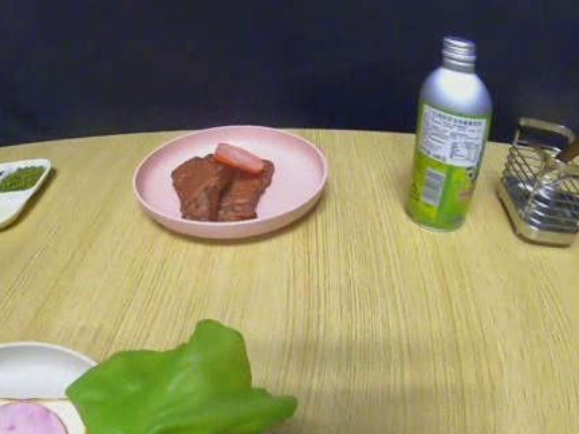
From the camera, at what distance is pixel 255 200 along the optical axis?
1.417 ft

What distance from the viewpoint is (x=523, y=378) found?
273 mm

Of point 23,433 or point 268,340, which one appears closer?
point 23,433

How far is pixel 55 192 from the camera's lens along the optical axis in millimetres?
496

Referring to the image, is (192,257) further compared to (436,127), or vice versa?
(192,257)

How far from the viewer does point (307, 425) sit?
0.25 m

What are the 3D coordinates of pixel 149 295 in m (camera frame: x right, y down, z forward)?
(-0.114, 0.073, 0.342)

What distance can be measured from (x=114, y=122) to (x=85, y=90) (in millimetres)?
86

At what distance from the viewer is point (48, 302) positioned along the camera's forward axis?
1.100ft

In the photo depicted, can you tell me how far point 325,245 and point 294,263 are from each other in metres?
0.04

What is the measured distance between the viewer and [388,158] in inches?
20.54

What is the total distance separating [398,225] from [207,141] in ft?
0.86

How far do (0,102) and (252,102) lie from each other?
20.26 inches

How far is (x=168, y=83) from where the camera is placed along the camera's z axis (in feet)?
2.13

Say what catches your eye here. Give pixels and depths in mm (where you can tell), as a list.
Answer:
- wire cutlery holder (554,185)
- round wooden table (425,346): 300 mm
- leafy greens (178,399): 142 mm
- green-labelled metal bottle (448,134): 336 mm

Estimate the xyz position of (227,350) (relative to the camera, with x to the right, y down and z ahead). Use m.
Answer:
(-0.023, 0.059, 0.163)

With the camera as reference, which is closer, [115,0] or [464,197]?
[464,197]

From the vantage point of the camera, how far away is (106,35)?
1.978 feet
